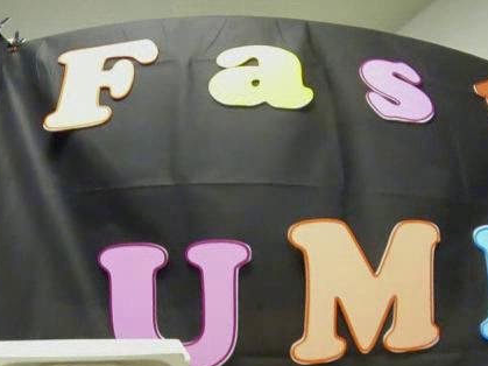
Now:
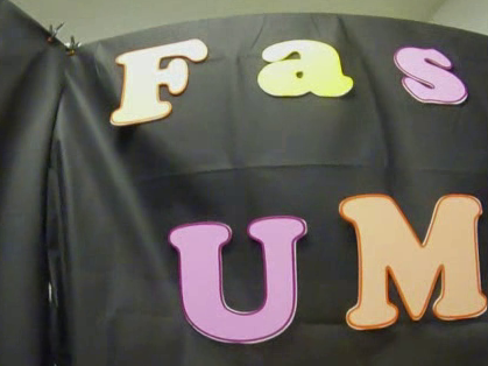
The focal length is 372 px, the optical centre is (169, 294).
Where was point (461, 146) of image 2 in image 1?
[423, 167]
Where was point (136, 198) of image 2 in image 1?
[66, 213]
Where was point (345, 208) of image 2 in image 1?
[294, 233]
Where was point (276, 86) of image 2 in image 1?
[229, 95]
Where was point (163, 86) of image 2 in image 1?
[105, 90]
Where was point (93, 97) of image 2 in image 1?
[29, 98]
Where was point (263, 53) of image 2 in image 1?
[218, 58]
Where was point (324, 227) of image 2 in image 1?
[270, 254]
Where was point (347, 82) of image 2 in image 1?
[307, 93]
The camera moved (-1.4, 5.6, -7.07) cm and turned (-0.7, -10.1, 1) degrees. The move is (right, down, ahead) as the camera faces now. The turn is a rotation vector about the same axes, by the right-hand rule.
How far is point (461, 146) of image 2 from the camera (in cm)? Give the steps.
Match in image 1: (423, 167)
Lens distortion: too large to triangulate
Estimated depth ≈ 59.3 cm
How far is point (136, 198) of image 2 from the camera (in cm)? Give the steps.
Match in image 1: (66, 213)
Lens distortion: too large to triangulate
Estimated depth ≈ 87.3 cm
